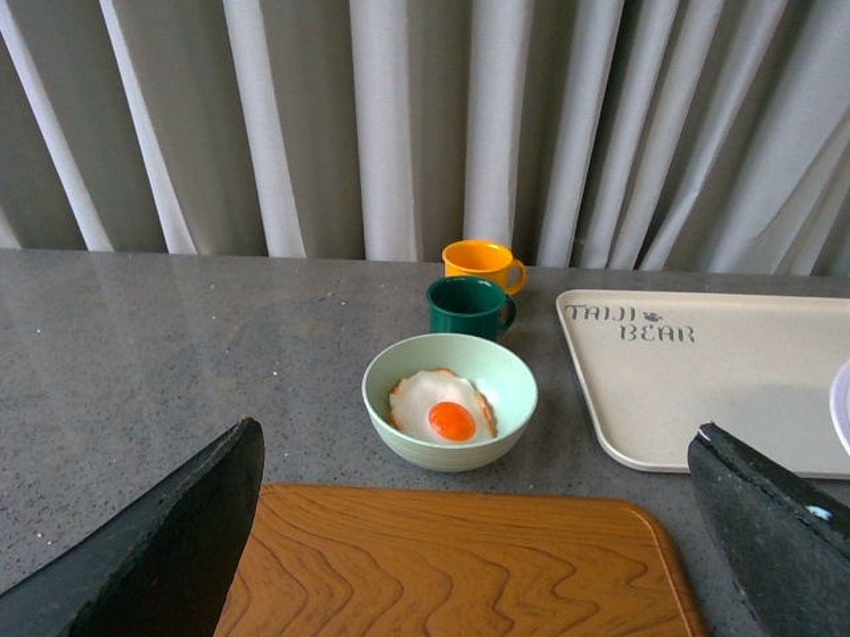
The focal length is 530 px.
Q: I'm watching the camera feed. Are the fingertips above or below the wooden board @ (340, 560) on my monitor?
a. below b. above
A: b. above
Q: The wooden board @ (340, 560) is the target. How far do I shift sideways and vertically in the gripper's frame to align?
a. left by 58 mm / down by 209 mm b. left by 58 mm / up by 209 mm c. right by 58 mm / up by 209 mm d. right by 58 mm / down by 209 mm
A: a. left by 58 mm / down by 209 mm
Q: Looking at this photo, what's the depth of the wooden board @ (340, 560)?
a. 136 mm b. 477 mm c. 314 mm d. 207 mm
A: c. 314 mm
